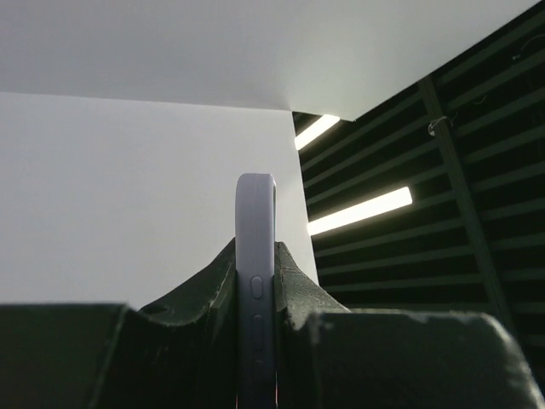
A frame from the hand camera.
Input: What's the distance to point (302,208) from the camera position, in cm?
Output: Approximately 103.0 cm.
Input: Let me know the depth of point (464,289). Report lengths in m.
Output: Close to 1.880 m.
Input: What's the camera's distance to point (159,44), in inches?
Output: The camera is 26.3 in from point (159,44).
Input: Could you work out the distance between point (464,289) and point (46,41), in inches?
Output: Approximately 83.4 in.
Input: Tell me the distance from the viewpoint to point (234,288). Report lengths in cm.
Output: About 10.0 cm.
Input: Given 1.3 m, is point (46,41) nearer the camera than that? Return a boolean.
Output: True
